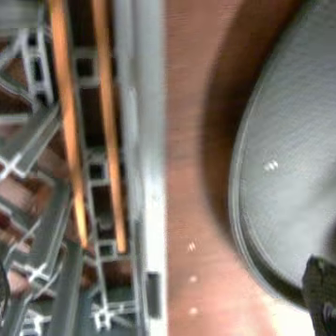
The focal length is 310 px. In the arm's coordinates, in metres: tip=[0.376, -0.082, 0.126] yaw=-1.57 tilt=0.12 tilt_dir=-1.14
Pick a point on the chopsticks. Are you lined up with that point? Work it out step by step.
Chopsticks: pixel (69, 120)
Where the gripper would land: (148, 220)
Gap right in the picture ≈ -0.042 m
Gap up in the picture ≈ 0.021 m
Picture right, in the arm's axes = (cos(yaw), sin(yaw)) = (cos(-1.57), sin(-1.57)) = (0.001, -1.000)
Picture up, in the arm's axes = (-sin(yaw), cos(yaw)) = (1.000, 0.001)
Move = gap right × picture right + gap up × picture up = -0.042 × (0.001, -1.000) + 0.021 × (1.000, 0.001) = (0.021, 0.042) m
Goal = tip + move = (0.376, -0.082) + (0.021, 0.042) = (0.397, -0.040) m
Length of the move = √(0.021² + 0.042²) = 0.047 m
Lined up (within 0.02 m)? 0.047 ≥ 0.02, so no
